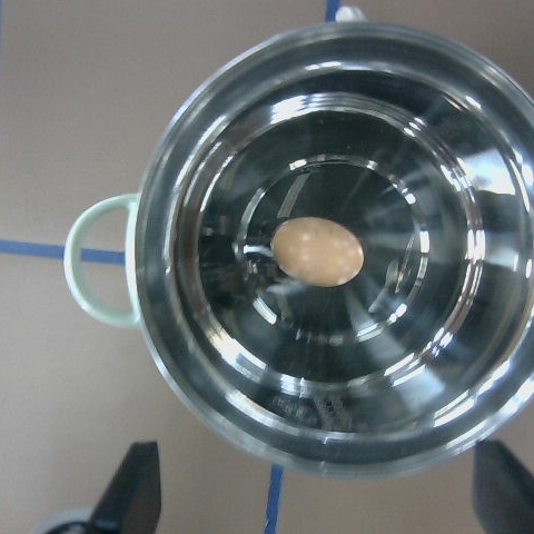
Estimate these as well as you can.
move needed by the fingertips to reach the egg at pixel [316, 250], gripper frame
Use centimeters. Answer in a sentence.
To bring the fingertips to the egg at pixel [316, 250], the gripper must move 1 cm right, 5 cm up and 17 cm forward.
